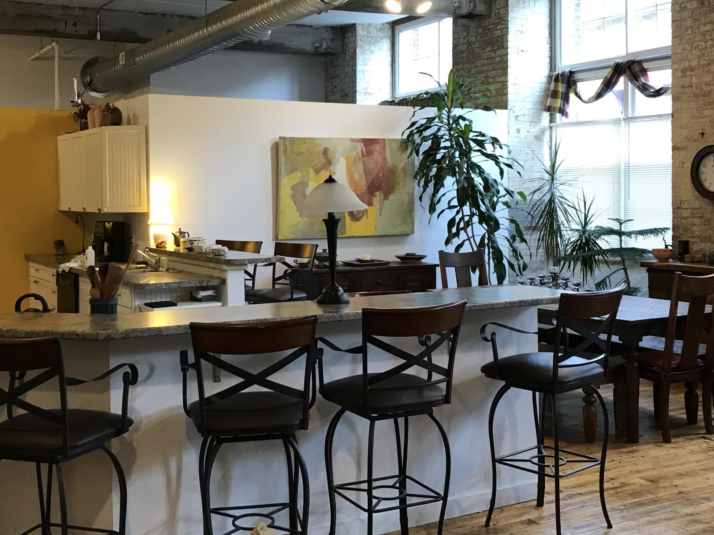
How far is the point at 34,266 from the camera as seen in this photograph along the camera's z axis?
9.32 m

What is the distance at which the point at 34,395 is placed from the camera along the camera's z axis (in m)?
3.67

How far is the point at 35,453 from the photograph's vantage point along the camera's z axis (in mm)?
3059

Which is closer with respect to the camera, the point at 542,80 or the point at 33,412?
the point at 33,412

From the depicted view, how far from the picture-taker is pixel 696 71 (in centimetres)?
757

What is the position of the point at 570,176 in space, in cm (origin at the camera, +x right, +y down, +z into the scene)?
(238, -103, 971)

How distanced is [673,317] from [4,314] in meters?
4.01

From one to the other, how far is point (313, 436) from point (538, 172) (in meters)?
6.59

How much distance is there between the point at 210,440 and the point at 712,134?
5.71 m

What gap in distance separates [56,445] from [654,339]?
4.56 meters

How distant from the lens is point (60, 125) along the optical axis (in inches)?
387

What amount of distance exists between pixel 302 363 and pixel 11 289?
22.0 feet

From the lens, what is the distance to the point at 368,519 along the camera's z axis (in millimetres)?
3705

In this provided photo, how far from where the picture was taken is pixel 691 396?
6.07 meters

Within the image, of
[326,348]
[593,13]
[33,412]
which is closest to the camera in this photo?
[33,412]

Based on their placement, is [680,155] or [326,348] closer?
[326,348]

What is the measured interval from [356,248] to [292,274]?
114 cm

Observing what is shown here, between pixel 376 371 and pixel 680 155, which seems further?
pixel 680 155

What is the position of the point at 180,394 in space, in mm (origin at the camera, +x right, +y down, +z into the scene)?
(-751, 538, 3679)

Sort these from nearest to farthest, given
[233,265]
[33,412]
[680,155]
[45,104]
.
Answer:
[33,412]
[233,265]
[680,155]
[45,104]

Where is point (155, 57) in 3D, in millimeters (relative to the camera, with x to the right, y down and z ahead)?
(-2185, -2281, 9145)

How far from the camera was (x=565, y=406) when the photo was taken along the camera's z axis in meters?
6.64

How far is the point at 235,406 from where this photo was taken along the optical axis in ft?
11.1
